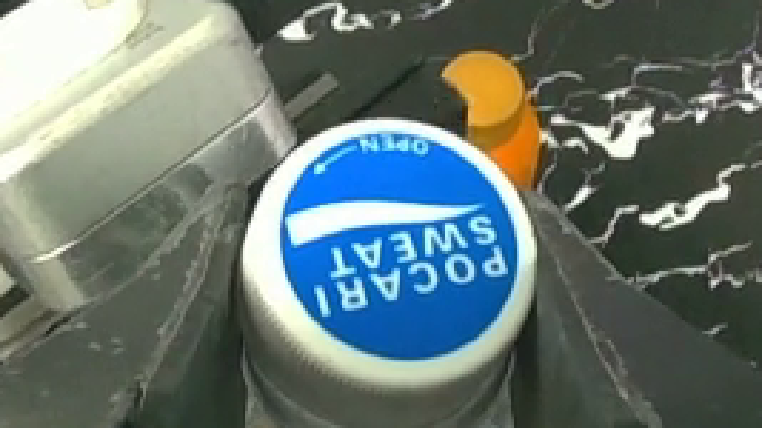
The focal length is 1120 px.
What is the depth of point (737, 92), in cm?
63.8
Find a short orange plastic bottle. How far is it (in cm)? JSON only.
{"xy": [498, 112], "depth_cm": 49.9}
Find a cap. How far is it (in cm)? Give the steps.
Location: (392, 241)
Edge pixels: (244, 253), (525, 315)
Size in the image = sqrt((525 - 244)^2 + (315 - 253)^2) = 288 px
True size ≈ 2.9 cm
Depth = focal length * true size / size in the image = 1120 * 2.9 / 288 = 11.3 cm
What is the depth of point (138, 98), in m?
0.142
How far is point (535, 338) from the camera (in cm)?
11.5
